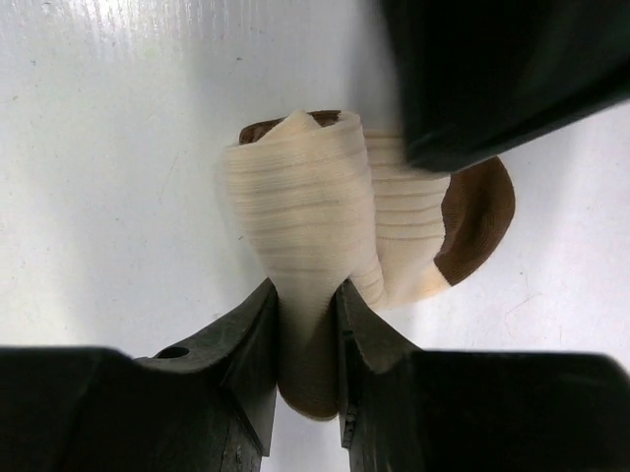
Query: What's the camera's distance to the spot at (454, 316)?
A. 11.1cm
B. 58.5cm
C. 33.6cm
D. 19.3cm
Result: D
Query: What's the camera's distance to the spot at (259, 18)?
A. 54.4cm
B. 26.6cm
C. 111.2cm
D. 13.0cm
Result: D
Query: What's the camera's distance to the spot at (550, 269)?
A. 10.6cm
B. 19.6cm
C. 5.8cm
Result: B
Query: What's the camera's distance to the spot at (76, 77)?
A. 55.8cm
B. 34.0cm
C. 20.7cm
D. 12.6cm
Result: D
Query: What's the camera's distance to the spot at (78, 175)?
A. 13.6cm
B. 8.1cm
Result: A
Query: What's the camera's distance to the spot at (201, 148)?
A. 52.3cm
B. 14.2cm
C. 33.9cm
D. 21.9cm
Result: B
